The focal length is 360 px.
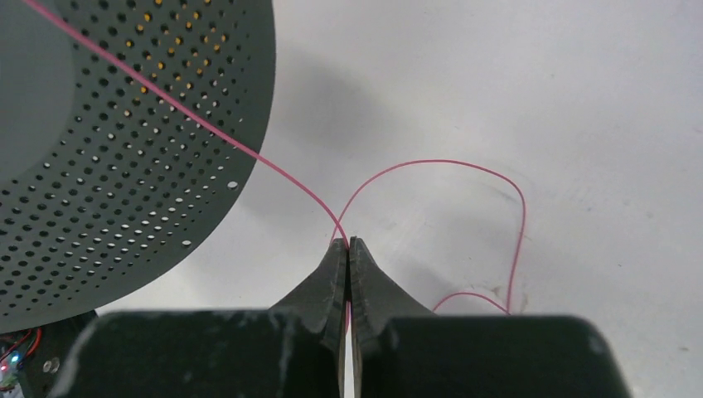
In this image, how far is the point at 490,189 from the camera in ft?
0.759

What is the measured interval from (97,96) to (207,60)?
0.032 m

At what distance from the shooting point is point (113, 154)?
0.110m

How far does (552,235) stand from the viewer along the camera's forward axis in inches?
8.24

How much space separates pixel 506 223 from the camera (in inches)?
8.71

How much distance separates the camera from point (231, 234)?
30.2 cm

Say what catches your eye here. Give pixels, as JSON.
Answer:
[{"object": "wire", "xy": [431, 162]}]

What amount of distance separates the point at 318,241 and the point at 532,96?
18.0cm

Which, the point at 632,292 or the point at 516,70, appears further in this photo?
the point at 516,70

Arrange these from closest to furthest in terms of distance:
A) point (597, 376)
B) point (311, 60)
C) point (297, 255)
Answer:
point (597, 376)
point (297, 255)
point (311, 60)

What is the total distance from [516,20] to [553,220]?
0.153m

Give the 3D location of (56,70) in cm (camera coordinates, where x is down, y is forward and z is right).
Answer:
(-3.5, 9.5, -7.9)

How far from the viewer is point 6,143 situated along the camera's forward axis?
99 millimetres

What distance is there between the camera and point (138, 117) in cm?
10.7

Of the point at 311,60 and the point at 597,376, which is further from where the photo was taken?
the point at 311,60

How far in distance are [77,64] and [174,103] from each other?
0.081 feet

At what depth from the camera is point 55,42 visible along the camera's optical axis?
92 millimetres

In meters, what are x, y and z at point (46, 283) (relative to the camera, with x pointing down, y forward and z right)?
(0.029, 0.125, -0.108)
